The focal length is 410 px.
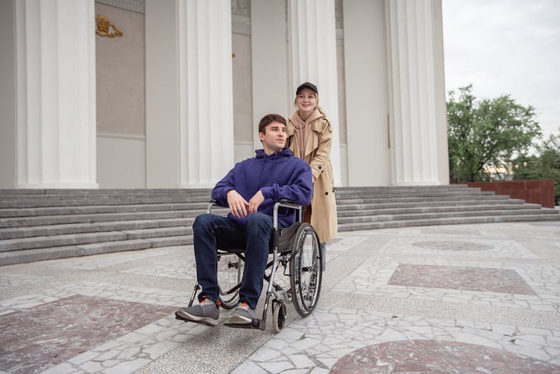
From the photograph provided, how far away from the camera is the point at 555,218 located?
11.3 meters

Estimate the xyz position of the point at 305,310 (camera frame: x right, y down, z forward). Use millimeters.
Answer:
(182, 872, 2875)

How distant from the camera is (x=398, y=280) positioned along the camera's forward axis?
4.08 m

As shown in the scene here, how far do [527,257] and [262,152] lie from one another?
13.8 feet

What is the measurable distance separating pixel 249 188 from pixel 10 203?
5.58 metres

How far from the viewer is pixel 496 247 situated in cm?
618

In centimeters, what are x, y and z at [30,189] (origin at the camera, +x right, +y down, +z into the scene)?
(-468, 5, 766)

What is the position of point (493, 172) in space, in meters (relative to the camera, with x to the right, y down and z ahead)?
(20.60, -1.40, 39.22)

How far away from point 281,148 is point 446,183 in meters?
17.8

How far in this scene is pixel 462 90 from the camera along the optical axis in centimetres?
3928

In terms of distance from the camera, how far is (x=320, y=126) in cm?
345

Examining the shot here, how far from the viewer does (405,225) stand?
10.1 metres

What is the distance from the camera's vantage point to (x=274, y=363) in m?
2.13

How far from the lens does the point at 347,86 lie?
19.1 m

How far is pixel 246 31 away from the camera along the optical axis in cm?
1783

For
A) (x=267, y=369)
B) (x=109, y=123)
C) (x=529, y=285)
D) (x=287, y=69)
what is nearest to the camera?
(x=267, y=369)

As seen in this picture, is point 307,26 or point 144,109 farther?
point 144,109

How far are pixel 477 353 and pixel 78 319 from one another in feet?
8.49

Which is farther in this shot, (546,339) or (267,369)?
(546,339)

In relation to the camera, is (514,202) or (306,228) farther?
(514,202)

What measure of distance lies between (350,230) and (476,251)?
364 cm

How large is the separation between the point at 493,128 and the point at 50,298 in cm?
4038

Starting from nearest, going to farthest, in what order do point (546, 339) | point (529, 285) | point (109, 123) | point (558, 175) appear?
point (546, 339)
point (529, 285)
point (109, 123)
point (558, 175)
